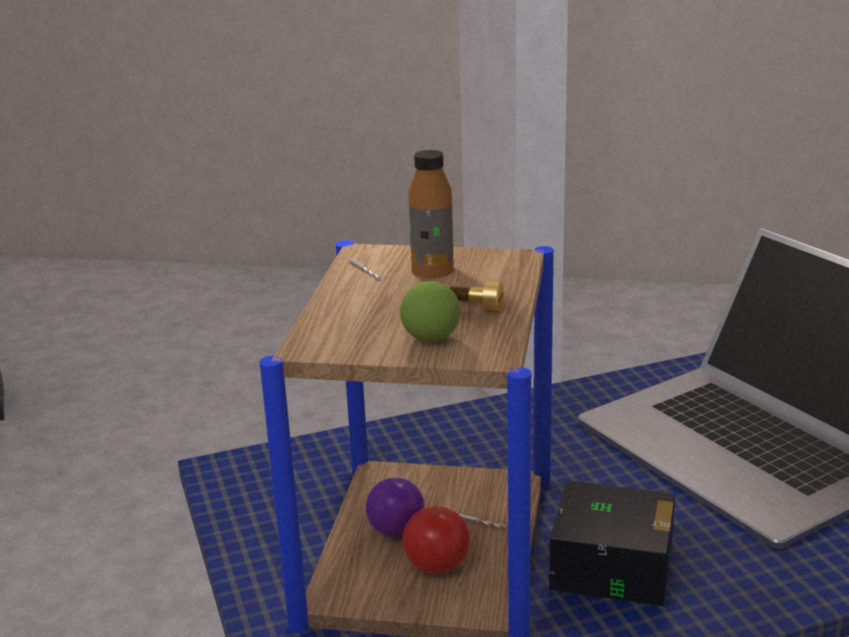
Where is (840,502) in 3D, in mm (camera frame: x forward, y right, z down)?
(1320, 483, 214)

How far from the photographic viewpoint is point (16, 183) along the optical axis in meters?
4.187

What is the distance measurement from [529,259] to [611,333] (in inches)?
92.46

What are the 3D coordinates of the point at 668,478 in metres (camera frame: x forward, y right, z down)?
(1.388, 0.299, 0.195)

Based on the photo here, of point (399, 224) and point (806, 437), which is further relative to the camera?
point (399, 224)

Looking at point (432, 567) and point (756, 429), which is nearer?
point (432, 567)

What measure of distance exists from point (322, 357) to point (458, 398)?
217.4cm

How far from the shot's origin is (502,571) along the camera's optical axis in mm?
1219

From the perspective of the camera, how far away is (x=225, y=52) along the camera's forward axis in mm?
3827

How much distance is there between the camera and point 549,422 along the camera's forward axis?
1355 mm

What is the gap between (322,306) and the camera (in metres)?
1.149

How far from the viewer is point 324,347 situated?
1.065 meters

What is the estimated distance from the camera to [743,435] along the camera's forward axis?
4.789 ft

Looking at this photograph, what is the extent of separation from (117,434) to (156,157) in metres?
1.307

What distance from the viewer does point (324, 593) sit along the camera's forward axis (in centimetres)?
119.6

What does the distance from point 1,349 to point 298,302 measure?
957 mm

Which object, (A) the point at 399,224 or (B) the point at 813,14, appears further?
(A) the point at 399,224
